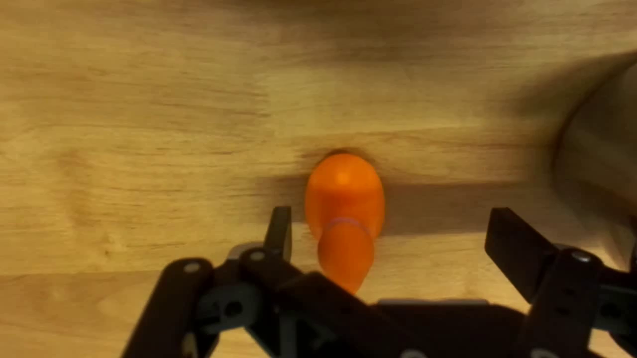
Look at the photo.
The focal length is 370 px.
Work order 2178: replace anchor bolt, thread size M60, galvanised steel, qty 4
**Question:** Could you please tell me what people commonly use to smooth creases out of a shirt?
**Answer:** A clothes iron

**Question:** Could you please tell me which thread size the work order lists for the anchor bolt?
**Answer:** M60

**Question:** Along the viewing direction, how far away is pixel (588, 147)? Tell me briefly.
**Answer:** Looking through the camera, pixel (588, 147) is about 14.8 centimeters away.

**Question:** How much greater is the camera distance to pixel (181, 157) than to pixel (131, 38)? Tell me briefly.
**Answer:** The extra depth of pixel (181, 157) over pixel (131, 38) is 2.5 centimeters.

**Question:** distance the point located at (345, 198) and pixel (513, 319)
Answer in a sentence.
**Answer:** The distance from the point located at (345, 198) to pixel (513, 319) is 8.0 centimeters.

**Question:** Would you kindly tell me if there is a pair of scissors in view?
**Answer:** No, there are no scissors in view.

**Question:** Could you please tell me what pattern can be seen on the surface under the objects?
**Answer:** Wood grain streaks

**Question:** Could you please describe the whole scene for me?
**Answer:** A smooth, rounded orange object sits on a light wooden surface, between the dark jaws of a gripper. A greyish, curved object is partly visible at the right edge, and soft shadows fall across the wood.

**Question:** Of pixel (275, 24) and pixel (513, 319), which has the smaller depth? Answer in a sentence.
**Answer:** Comparing pixel (275, 24) with pixel (513, 319), the nearer to the camera is pixel (513, 319).

